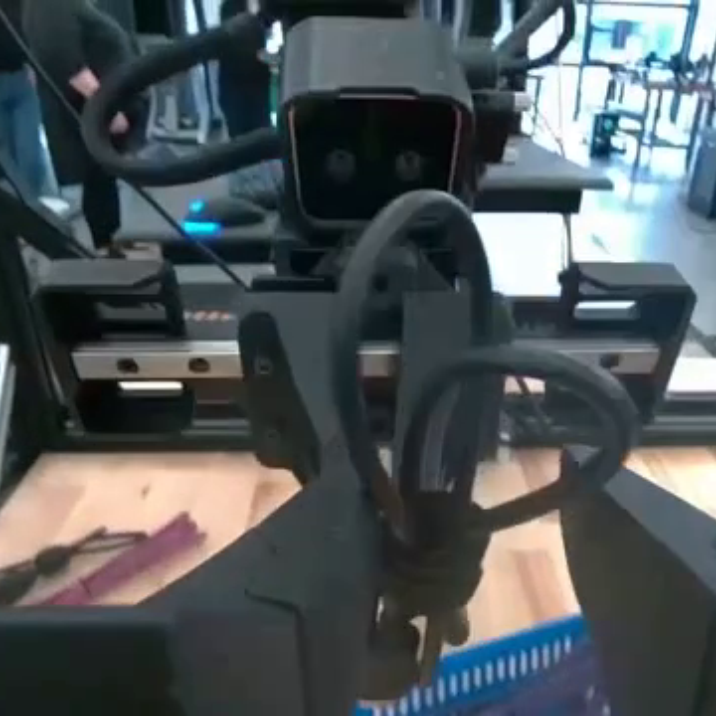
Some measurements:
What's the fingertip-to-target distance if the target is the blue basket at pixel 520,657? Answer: Approximately 28.5cm
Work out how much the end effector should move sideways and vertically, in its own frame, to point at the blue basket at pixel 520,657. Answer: Right by 4.7cm, down by 21.9cm
